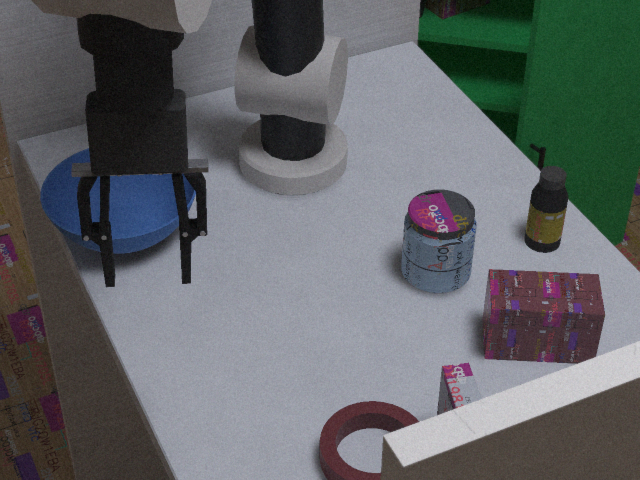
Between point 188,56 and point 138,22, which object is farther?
point 188,56

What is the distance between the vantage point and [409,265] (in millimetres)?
1384

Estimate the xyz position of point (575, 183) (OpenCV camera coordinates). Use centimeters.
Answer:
(51.8, -11.5, 246.0)

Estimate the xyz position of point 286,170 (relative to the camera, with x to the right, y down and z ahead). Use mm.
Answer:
(-42, -87, 1511)

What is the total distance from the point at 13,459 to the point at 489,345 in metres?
1.249

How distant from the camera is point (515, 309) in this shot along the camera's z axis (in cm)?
126.7

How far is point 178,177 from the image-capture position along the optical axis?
101.3cm

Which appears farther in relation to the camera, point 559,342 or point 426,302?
point 426,302

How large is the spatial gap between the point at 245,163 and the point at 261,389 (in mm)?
359

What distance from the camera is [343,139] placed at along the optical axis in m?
1.561

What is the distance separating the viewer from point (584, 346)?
1.294 metres

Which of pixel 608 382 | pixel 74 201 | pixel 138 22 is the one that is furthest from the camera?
pixel 74 201

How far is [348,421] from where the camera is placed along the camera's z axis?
122.3cm

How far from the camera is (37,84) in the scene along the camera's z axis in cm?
158.1

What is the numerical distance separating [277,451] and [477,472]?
2.177 ft

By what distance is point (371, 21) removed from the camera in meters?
1.757

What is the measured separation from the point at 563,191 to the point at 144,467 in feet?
3.462
